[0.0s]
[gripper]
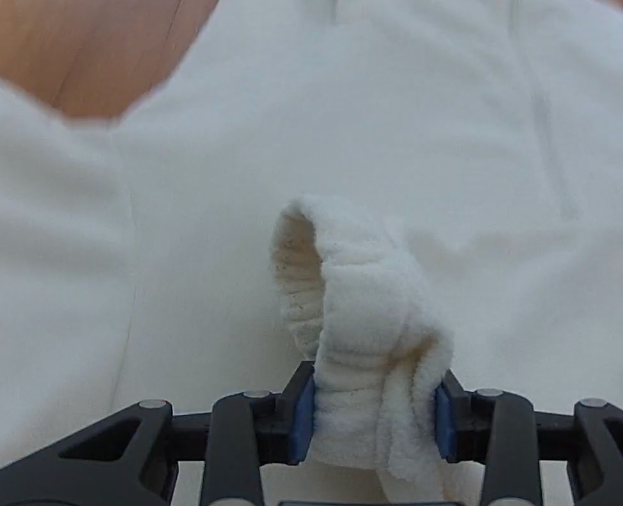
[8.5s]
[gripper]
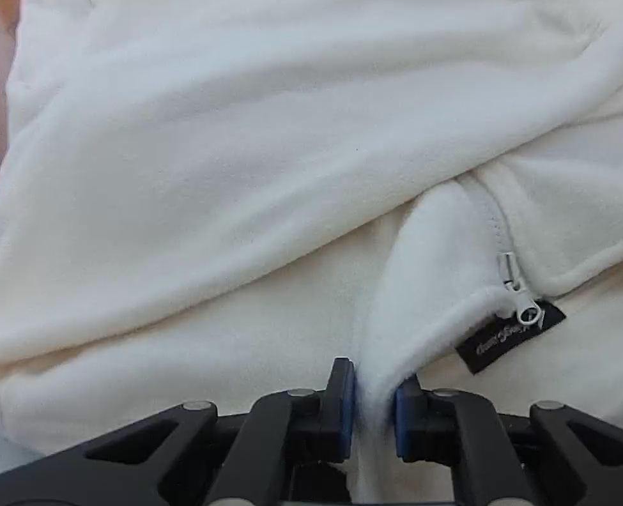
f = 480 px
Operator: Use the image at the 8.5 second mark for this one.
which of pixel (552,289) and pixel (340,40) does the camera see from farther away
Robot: Looks like pixel (340,40).
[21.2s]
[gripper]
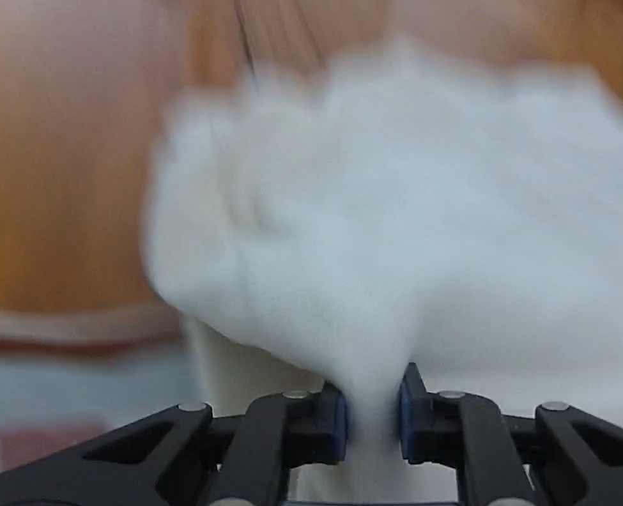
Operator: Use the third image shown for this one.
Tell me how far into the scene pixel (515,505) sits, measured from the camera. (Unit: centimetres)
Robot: 5.7 cm or so.
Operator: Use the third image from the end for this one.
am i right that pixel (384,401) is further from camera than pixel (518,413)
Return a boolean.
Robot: True
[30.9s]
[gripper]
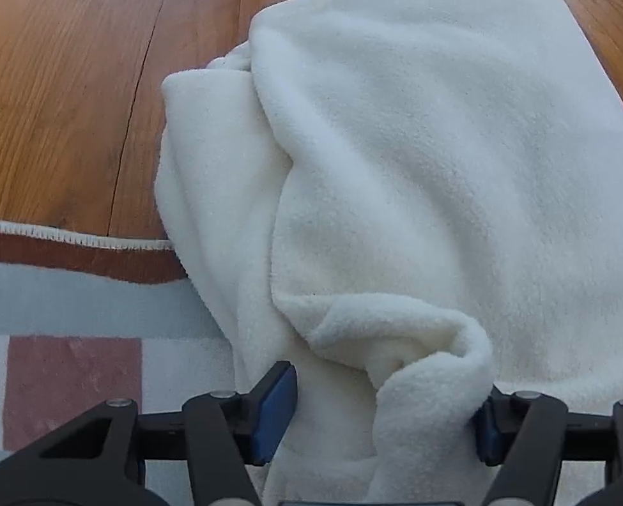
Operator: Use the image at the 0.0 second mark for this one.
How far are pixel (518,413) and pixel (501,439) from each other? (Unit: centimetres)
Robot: About 1.3 cm, straight-line.
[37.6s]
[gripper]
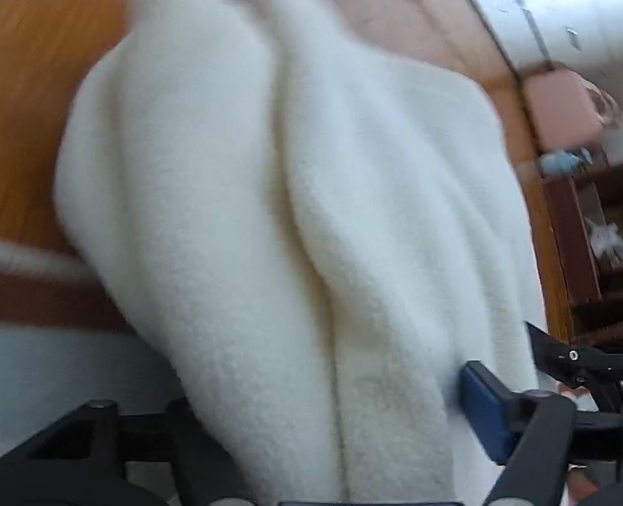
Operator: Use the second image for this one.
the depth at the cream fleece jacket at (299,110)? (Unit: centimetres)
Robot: Its depth is about 21.6 cm.
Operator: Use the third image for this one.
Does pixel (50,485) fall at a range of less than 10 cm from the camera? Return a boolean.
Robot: True
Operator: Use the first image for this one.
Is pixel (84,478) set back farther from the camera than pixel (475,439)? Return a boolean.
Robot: False
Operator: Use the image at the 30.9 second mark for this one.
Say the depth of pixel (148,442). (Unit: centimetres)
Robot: About 9.2 cm from the camera.
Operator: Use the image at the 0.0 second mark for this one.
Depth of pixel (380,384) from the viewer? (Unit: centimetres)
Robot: I'd estimate 12.8 cm.
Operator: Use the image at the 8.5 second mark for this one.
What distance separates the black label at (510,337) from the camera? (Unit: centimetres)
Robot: Somewhere near 15.8 cm.
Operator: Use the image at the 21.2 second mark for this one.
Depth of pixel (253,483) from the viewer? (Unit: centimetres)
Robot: It's about 6.8 cm away.
